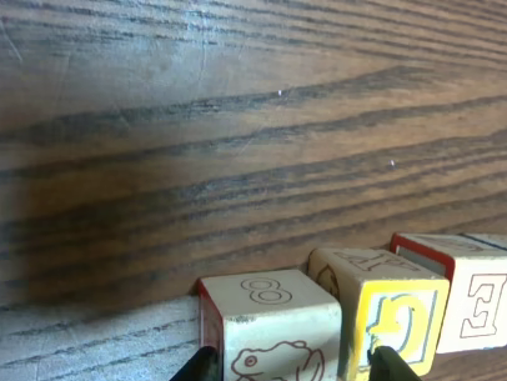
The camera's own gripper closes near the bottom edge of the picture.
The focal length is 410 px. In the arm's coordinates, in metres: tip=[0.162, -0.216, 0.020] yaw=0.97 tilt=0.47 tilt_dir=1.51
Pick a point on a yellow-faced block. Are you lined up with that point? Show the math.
Yellow-faced block: at (390, 292)
Going straight down, the gripper lands at: (283, 365)
Offset right in the image ~ 0.030 m
Offset up in the image ~ 0.015 m
Image right, in the arm's axes = (cos(yaw), sin(yaw)) = (cos(0.97), sin(0.97)) = (0.565, 0.825)
Image up, in the arm's axes = (-sin(yaw), cos(yaw)) = (-0.825, 0.565)
Move = offset right * image right + offset up * image up = 0.030 * (0.565, 0.825) + 0.015 * (-0.825, 0.565) = (0.005, 0.033) m
Goal = tip + move = (0.162, -0.216) + (0.005, 0.033) = (0.167, -0.183) m
Length of the move = sqrt(0.005**2 + 0.033**2) = 0.033 m
Lined up (within 0.02 m)? 0.033 >= 0.02, so no
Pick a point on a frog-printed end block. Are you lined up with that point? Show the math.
Frog-printed end block: at (279, 314)
Going straight down, the gripper lands at: (283, 365)
Offset right in the image ~ 0.000 m
Offset up in the image ~ 0.013 m
Image right, in the arm's axes = (cos(yaw), sin(yaw)) = (cos(0.97), sin(0.97)) = (0.565, 0.825)
Image up, in the arm's axes = (-sin(yaw), cos(yaw)) = (-0.825, 0.565)
Move = offset right * image right + offset up * image up = 0.000 * (0.565, 0.825) + 0.013 * (-0.825, 0.565) = (-0.011, 0.007) m
Goal = tip + move = (0.162, -0.216) + (-0.011, 0.007) = (0.151, -0.209) m
Length of the move = sqrt((-0.011)**2 + 0.007**2) = 0.013 m
Lined up (within 0.02 m)? 0.013 < 0.02, so yes
